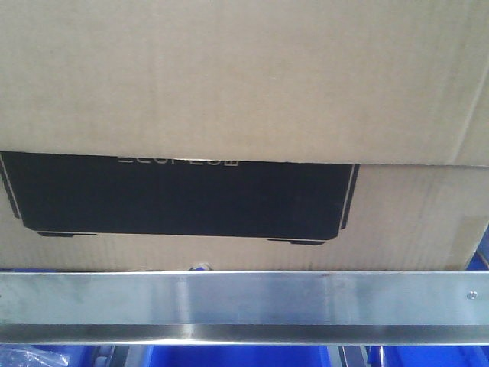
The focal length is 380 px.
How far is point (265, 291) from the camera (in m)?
0.322
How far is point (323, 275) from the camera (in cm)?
31.2
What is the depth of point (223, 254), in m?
0.306
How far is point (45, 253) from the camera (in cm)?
30.6
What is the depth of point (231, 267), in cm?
31.4
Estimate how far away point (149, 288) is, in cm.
32.2
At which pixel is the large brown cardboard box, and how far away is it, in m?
(356, 140), 0.240 m
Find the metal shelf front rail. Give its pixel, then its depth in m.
(150, 304), 0.330 m
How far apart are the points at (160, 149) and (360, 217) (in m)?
0.157
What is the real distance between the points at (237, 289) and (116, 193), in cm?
12.9
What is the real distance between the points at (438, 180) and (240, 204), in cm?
14.4
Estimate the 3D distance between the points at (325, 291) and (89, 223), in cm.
20.1
